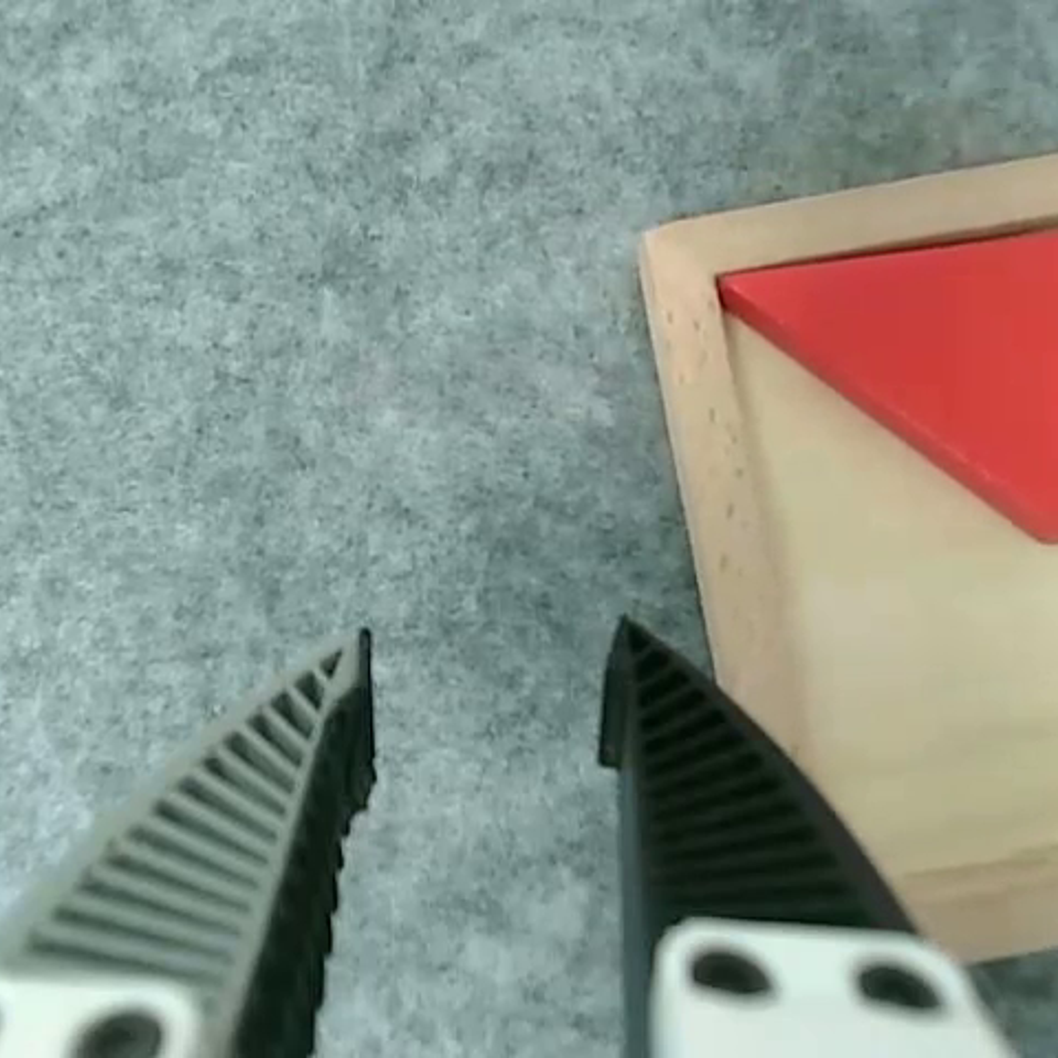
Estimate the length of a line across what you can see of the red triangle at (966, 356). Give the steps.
True size ≈ 4.3 cm
Endpoints: (951, 243), (987, 503)
Size in pixels = √((987 − 951)² + (503 − 243)²) = 262 px
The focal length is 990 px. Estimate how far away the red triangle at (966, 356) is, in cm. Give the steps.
Depth = focal length × true size / size in pixels = 990 × 4.3 / 262 = 16.2 cm
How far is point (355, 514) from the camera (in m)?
0.173
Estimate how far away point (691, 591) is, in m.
0.169
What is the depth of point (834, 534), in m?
0.166
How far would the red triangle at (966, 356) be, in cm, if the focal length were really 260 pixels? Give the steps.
Depth = focal length × true size / size in pixels = 260 × 4.3 / 262 = 4.3 cm
